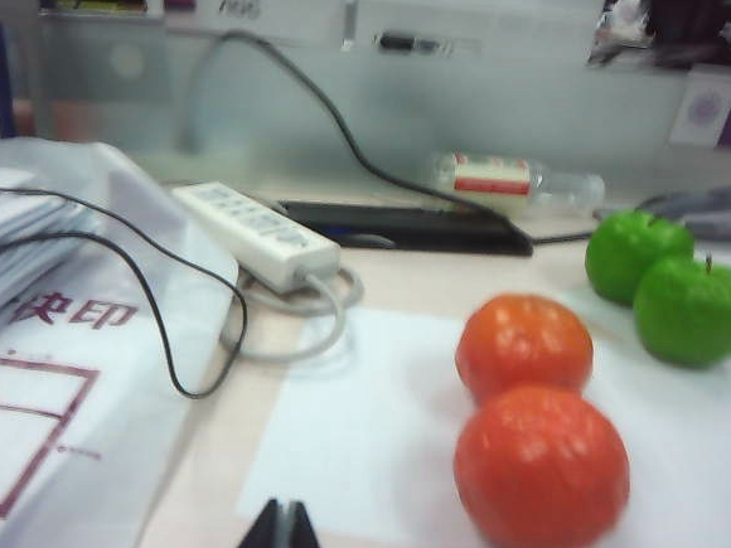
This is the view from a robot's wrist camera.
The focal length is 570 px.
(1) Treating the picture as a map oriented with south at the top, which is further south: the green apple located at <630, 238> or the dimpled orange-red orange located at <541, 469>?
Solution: The green apple
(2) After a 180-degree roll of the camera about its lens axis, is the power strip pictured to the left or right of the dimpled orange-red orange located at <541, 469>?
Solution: Right
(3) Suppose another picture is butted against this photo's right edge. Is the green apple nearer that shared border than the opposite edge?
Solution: Yes
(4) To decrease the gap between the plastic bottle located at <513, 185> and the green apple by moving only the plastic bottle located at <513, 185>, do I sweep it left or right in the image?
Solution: Right
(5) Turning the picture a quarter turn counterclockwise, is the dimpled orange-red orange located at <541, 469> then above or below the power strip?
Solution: Above
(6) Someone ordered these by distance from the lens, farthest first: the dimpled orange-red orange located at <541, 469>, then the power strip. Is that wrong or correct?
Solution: Wrong
